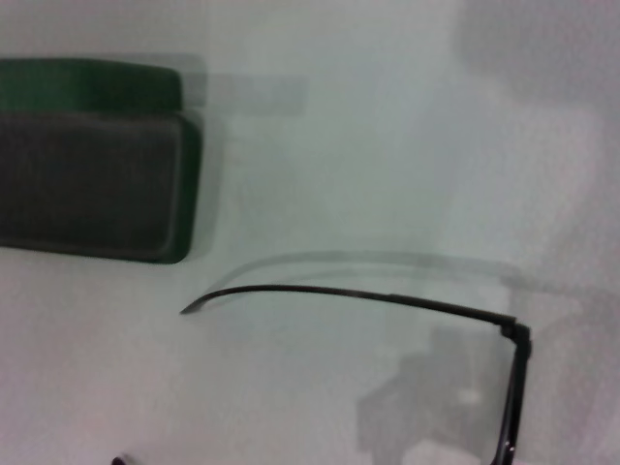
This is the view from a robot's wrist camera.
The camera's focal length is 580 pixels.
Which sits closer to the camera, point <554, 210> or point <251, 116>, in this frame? point <554, 210>
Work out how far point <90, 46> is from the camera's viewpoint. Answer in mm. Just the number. 296
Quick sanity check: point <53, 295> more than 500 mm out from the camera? no
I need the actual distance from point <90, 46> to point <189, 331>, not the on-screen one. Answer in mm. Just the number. 151
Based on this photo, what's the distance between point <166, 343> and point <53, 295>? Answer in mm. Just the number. 71
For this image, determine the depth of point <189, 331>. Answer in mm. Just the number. 273
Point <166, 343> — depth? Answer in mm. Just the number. 276
